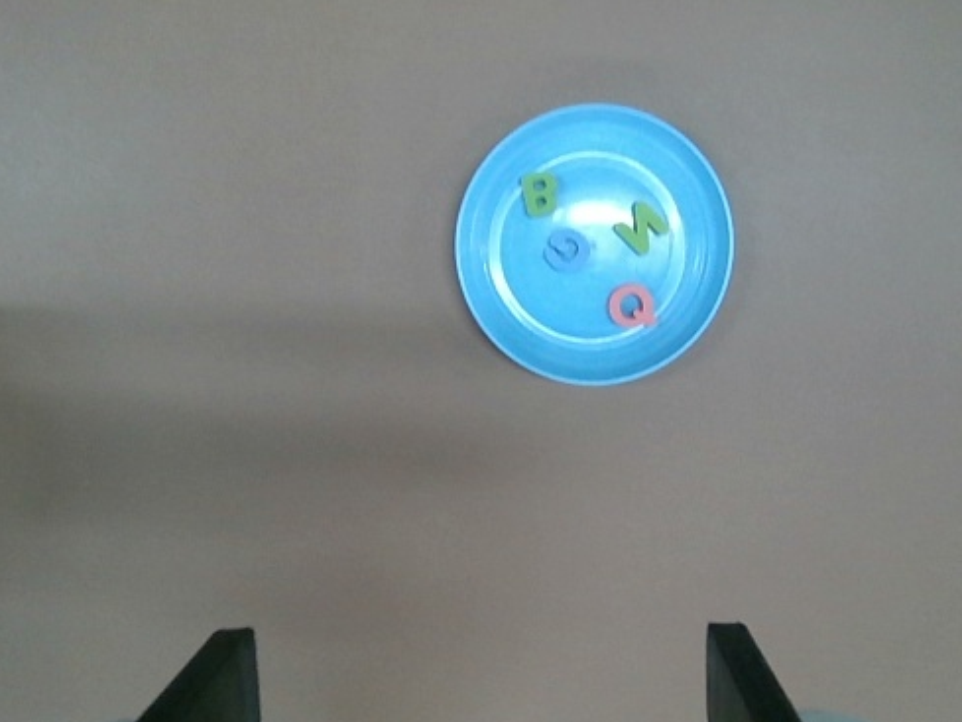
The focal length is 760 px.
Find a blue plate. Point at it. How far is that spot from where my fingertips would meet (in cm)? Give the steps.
Where the fingertips would meet: pixel (481, 638), depth: about 16.4 cm
Blue plate: pixel (595, 248), depth: about 55.7 cm
Forward = object depth - fingertip depth = 55.7 - 16.4 = 39.3 cm
Right of the fingertips: about 5.7 cm
Down from the fingertips: about -14.2 cm
Total distance = sqrt(forward^2 + right^2 + down^2) = sqrt(39.3^2 + 5.7^2 + (-14.2)^2) = 42.2 cm
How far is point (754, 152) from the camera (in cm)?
55.1
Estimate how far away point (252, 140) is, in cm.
55.6
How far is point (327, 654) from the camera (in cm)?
61.0
